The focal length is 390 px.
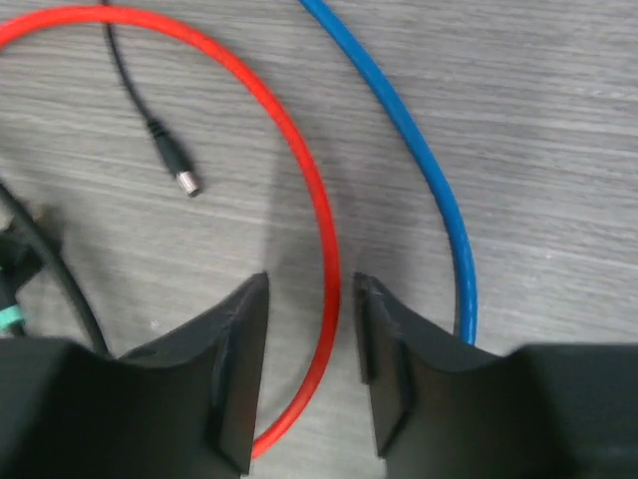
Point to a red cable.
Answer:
(286, 121)

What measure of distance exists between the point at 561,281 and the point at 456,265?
0.122 ft

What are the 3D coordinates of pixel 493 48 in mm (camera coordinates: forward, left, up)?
(130, -58, 64)

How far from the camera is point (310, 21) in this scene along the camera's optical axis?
0.138m

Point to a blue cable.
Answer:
[439,170]

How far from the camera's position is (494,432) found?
41 mm

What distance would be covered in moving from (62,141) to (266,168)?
0.296 ft

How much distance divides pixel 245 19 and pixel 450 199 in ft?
0.324

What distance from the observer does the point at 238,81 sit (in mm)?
146

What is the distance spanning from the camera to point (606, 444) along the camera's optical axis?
0.029 meters

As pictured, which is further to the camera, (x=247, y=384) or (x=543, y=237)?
(x=543, y=237)

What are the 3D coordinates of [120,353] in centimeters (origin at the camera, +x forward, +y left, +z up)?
(17.4, 9.0, -5.1)

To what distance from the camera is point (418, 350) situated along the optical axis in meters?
0.077

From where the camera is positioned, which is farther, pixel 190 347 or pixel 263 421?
pixel 263 421

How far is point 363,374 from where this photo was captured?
13.3 centimetres

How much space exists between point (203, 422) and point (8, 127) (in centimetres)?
17.2

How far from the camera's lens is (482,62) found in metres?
0.131

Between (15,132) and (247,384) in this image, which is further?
(15,132)

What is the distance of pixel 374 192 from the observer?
0.144 meters
